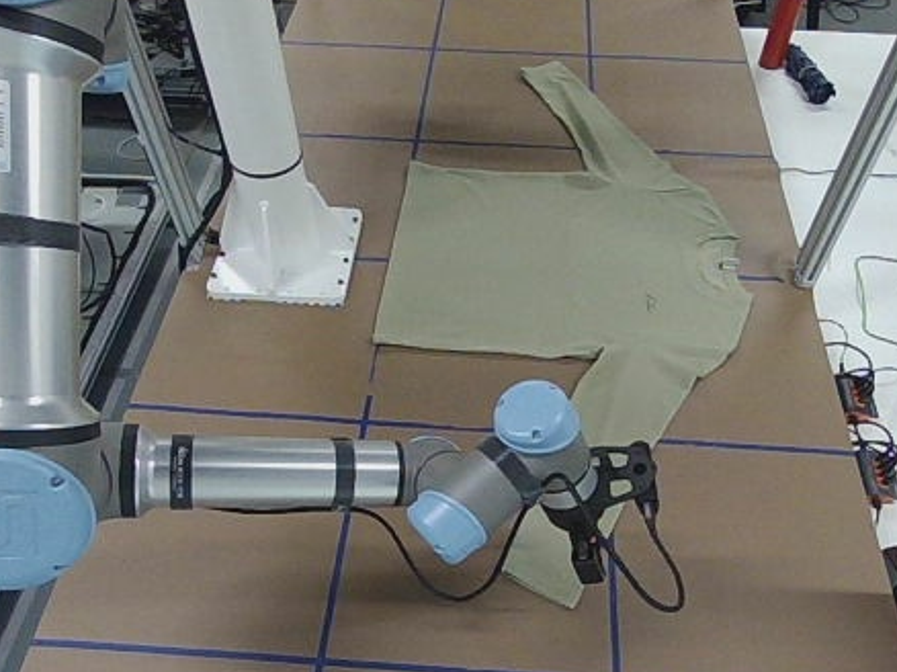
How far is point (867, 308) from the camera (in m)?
1.557
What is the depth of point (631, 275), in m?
1.454
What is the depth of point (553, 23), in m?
2.045
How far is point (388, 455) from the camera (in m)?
0.824
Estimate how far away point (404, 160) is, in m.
1.676
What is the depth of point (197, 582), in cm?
109.0
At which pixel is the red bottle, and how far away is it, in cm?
(791, 3), 194.3 cm
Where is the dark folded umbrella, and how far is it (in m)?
(816, 87), 1.970 m
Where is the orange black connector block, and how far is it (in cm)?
(859, 398), 137.6 cm
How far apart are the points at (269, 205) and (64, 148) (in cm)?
77.5
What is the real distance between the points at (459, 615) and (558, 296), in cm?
66.1
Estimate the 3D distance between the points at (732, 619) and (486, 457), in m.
0.541
